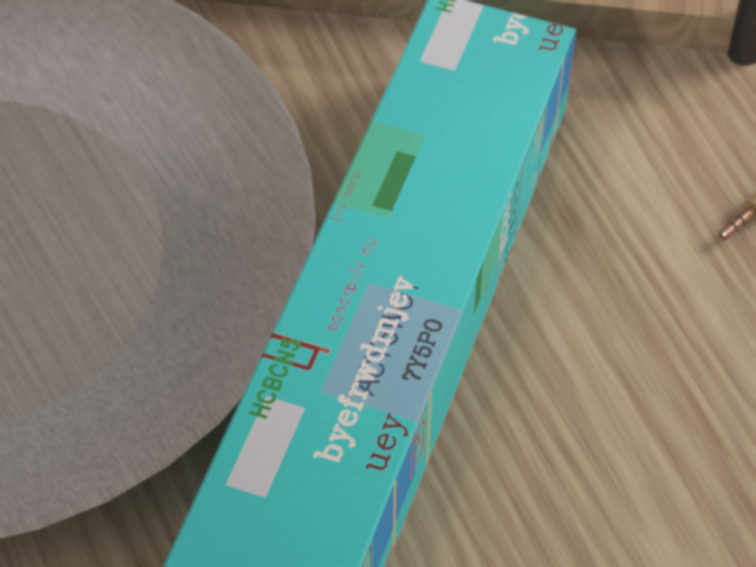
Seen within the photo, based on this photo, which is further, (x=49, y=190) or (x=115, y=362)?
(x=49, y=190)

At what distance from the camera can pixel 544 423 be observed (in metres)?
0.525

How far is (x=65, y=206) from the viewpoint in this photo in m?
0.564

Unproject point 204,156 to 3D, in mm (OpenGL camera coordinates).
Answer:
(-52, 38, -566)

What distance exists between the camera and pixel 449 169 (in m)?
0.530

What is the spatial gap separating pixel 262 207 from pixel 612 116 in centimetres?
11.8

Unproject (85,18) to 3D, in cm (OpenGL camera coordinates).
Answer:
(-9.1, 8.3, -59.3)

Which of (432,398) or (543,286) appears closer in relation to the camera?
(432,398)

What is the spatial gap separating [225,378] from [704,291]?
143 millimetres

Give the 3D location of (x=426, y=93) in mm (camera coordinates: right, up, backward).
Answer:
(14, 55, -546)

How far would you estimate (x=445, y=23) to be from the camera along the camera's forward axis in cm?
56.2

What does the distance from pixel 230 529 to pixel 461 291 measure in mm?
92

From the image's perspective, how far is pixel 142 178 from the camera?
570 millimetres

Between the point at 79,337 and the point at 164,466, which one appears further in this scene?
the point at 79,337

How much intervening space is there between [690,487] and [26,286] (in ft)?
0.644

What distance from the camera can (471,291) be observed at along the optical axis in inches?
19.97

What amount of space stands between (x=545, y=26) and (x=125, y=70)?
0.130 meters

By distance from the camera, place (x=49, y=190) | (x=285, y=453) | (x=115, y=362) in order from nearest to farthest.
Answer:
(x=285, y=453), (x=115, y=362), (x=49, y=190)

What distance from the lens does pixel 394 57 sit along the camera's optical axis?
0.604m

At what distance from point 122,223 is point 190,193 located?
0.87 inches

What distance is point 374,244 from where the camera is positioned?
514mm

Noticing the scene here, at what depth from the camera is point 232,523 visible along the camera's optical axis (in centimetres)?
46.5

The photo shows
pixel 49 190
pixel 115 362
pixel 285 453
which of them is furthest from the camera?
pixel 49 190
